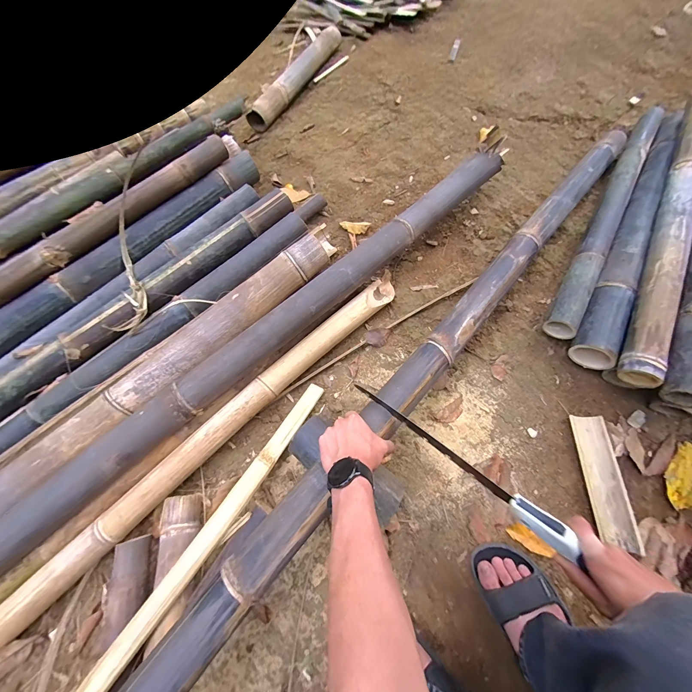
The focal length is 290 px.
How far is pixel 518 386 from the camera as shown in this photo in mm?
639

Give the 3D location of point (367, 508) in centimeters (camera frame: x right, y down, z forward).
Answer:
(2.6, 19.1, 34.2)

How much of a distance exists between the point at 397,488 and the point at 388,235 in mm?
537

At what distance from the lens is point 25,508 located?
0.486m

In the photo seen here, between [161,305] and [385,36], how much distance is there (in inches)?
69.15

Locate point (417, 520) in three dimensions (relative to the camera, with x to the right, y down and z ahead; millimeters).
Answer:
(135, 331, 551)

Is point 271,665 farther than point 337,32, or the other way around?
point 337,32

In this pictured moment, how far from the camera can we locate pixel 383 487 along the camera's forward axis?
49.3 centimetres

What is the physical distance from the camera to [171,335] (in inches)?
28.90

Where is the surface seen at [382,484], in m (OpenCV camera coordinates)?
(0.063, 0.237, 0.495)

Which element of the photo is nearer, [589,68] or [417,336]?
[417,336]

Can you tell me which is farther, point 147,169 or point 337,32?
point 337,32

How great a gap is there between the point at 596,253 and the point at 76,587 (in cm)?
129.8

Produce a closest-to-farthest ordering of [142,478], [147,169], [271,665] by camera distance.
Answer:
[271,665] → [142,478] → [147,169]

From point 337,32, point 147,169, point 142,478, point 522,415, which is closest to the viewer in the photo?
point 142,478

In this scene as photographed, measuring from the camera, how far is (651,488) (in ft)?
1.748

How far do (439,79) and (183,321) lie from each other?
4.687ft

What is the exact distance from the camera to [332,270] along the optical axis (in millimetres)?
635

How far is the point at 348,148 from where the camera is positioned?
1080mm

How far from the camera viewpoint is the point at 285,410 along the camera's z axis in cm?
67.0

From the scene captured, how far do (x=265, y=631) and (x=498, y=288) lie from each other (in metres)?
0.768

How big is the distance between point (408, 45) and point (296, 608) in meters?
2.154

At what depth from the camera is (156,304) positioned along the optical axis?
2.511ft
